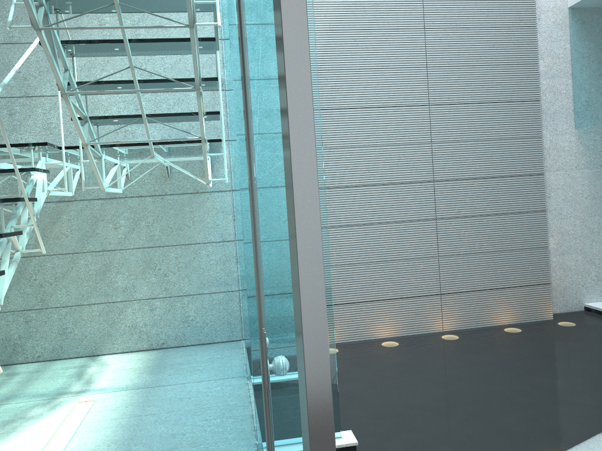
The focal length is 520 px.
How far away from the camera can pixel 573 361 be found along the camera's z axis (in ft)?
11.3

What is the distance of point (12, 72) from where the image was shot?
2399 mm

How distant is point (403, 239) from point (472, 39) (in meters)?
1.75

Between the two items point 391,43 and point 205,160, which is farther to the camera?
point 391,43

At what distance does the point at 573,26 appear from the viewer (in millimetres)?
4541

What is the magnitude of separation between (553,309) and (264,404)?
13.3 feet

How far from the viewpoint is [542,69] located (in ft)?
15.0

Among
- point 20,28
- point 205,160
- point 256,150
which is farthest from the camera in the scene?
point 205,160

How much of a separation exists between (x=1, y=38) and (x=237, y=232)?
2422 millimetres

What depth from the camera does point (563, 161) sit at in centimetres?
464

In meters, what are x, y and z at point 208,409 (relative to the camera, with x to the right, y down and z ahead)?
(-0.50, 1.01, 2.90)

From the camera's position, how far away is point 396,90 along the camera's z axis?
419cm

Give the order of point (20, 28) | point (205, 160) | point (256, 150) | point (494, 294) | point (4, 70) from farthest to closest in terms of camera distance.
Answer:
point (494, 294)
point (4, 70)
point (205, 160)
point (20, 28)
point (256, 150)

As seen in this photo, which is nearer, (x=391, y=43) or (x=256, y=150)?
(x=256, y=150)

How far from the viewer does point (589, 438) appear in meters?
2.42

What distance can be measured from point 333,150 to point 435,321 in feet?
5.34

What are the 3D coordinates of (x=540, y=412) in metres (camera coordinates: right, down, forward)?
(1.23, 0.96, 2.73)

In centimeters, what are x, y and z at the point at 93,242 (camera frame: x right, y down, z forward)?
(-160, 13, 405)

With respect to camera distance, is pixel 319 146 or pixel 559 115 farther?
pixel 559 115

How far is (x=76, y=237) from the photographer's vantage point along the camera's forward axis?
13.2ft

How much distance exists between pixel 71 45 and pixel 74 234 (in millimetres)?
1895

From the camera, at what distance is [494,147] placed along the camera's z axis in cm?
433

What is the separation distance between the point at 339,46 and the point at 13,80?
2.50m
